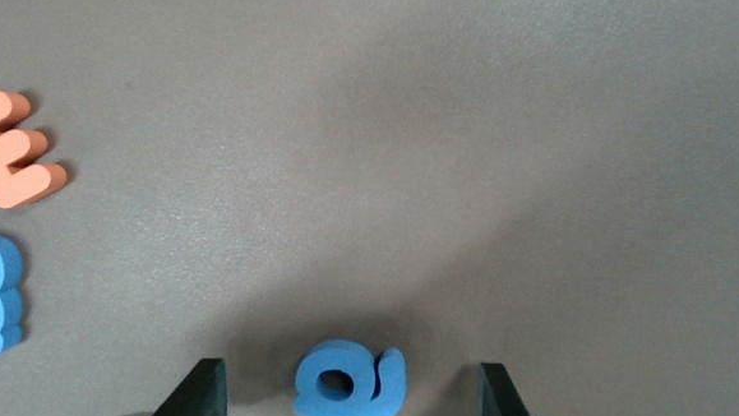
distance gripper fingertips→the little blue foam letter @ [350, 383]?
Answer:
0.012 m
